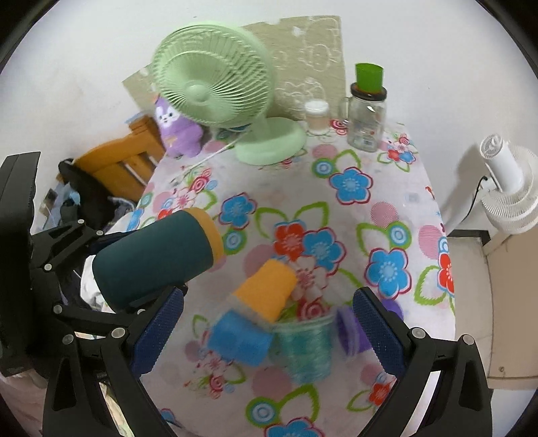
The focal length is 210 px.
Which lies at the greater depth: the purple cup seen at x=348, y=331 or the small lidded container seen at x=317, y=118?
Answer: The small lidded container.
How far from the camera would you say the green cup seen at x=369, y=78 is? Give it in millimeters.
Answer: 254 mm.
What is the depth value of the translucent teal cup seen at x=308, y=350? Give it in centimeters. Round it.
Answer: 20 cm.
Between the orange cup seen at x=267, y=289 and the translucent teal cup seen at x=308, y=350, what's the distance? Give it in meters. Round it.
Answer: 0.09 m.
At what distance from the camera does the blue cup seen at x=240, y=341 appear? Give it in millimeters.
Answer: 222 mm.
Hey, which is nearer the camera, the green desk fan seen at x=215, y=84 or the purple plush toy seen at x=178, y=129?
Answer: The green desk fan.
